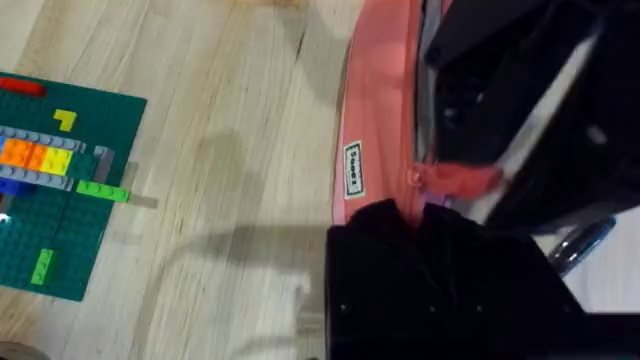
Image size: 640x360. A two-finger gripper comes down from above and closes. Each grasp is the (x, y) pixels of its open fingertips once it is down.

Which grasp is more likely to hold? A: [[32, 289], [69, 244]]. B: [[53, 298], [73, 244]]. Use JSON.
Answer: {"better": "A", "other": "slips"}

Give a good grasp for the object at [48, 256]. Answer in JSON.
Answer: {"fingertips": [[29, 264], [70, 270]]}

